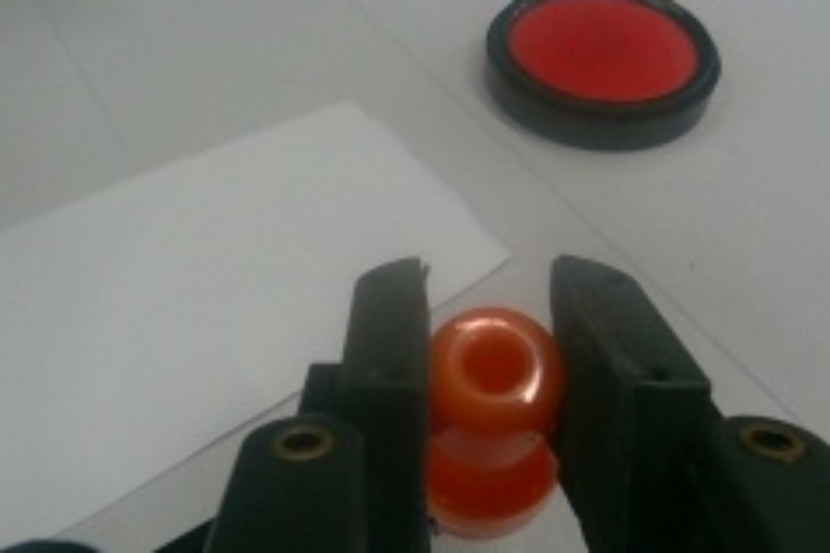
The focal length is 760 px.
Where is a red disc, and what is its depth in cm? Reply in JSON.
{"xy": [600, 43], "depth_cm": 22.8}
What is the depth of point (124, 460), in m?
0.16
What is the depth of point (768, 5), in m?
0.26
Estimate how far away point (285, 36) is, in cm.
25.1
